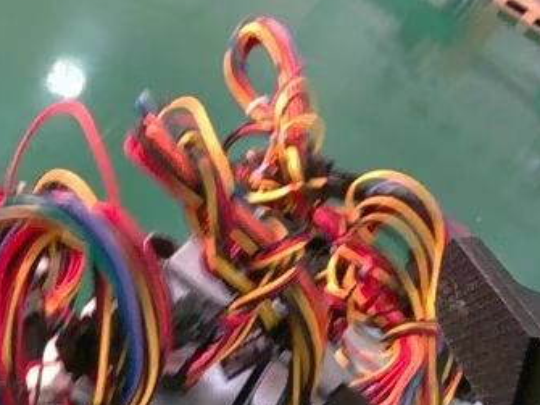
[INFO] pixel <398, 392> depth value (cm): 30.7
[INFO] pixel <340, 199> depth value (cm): 35.6
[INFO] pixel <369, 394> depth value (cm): 29.8
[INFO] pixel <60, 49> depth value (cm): 205.3
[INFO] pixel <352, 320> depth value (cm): 34.0
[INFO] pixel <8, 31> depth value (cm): 198.3
